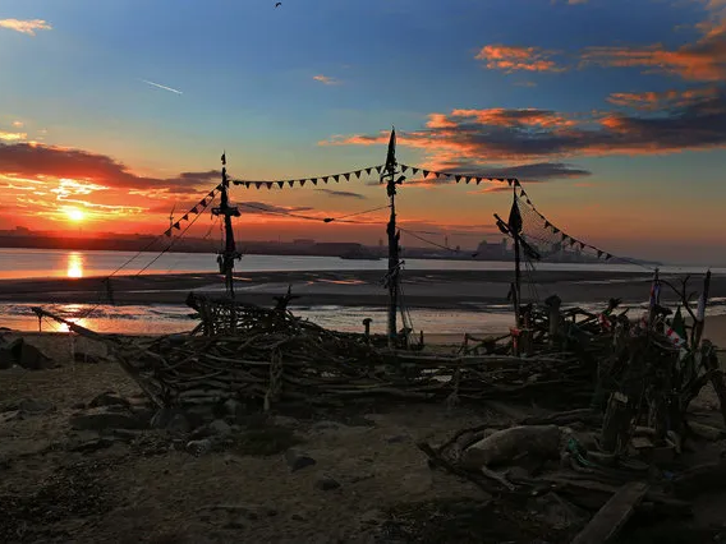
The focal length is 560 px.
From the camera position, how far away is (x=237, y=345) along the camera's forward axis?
11.1 meters

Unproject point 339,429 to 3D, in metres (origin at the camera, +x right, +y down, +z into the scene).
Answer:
(-0.41, 2.70, 9.49)

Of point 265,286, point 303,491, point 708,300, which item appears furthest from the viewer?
point 265,286

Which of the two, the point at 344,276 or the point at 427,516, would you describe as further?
the point at 344,276

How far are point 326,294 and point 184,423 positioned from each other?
37090 mm

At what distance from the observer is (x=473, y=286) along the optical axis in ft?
193

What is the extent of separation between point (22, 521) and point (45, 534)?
1.54ft

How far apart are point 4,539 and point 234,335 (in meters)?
5.97

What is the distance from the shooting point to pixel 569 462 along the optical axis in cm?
698

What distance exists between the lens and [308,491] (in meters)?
6.94

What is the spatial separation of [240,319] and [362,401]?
3.28 meters

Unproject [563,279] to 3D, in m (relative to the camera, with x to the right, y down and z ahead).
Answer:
(28.05, 1.01, 78.50)

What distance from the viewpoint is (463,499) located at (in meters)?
6.55

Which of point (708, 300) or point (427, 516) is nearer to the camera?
point (427, 516)

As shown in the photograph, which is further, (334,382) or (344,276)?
(344,276)

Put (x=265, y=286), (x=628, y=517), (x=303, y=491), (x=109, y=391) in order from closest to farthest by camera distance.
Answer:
1. (x=628, y=517)
2. (x=303, y=491)
3. (x=109, y=391)
4. (x=265, y=286)

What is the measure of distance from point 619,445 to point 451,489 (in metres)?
2.17

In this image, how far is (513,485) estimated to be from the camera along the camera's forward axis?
6.54 meters

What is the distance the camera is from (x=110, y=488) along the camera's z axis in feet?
22.8

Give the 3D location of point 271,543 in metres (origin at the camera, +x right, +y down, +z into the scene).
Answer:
(-0.93, 2.76, 5.63)

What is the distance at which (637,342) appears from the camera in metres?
6.92

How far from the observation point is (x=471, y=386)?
10.9m

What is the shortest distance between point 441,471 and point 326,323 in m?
21.0
